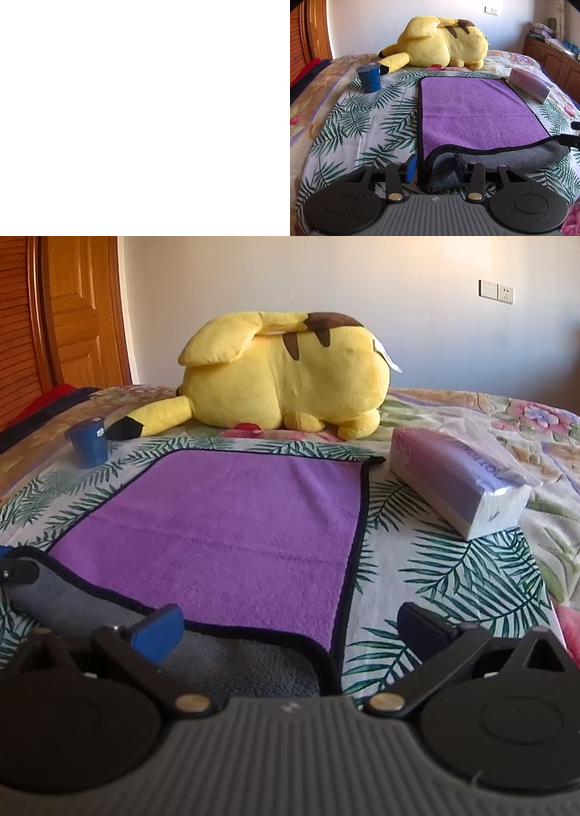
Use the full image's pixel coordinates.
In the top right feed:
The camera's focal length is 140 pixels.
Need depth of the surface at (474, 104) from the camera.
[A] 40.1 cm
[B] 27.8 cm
[B] 27.8 cm
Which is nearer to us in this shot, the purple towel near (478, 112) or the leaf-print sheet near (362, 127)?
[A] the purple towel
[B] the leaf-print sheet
[B] the leaf-print sheet
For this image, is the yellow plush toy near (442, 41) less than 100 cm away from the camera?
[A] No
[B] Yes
[B] Yes
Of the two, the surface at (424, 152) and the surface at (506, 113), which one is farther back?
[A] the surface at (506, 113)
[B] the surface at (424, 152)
[A] the surface at (506, 113)
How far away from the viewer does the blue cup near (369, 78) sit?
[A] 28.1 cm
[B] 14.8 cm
[A] 28.1 cm
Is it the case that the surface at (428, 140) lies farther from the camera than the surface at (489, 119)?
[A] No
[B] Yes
[A] No
